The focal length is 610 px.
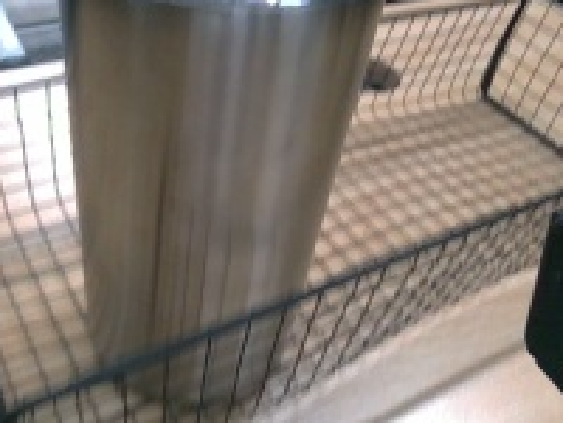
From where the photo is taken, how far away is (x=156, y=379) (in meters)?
0.223

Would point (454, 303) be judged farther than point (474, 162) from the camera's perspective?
No

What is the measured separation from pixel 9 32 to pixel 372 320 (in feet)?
5.114

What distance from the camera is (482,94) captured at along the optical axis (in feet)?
1.475

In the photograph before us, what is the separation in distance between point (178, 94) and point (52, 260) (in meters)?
0.162

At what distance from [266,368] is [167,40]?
0.145 m

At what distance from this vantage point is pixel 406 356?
0.272m

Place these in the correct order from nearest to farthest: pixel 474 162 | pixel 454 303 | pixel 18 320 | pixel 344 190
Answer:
pixel 18 320, pixel 454 303, pixel 344 190, pixel 474 162

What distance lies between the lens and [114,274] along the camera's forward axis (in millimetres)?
194

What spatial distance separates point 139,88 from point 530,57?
430 mm

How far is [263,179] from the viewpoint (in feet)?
0.552

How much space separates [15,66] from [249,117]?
1.480 m

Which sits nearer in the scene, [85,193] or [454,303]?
[85,193]

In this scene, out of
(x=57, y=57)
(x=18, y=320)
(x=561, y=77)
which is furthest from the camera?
(x=57, y=57)

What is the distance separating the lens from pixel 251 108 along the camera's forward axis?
0.496 ft

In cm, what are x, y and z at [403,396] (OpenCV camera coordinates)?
(5.0, 7.7, 25.8)

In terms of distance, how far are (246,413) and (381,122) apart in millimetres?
229

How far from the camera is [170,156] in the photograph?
15.8 cm

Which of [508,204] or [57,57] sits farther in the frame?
[57,57]

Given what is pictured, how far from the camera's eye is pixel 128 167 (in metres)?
0.165

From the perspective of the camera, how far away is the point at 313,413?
244mm

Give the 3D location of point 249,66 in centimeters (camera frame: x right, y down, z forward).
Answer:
(-0.8, -3.4, 14.4)

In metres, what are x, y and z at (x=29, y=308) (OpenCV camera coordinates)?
(-0.110, 0.042, 0.255)
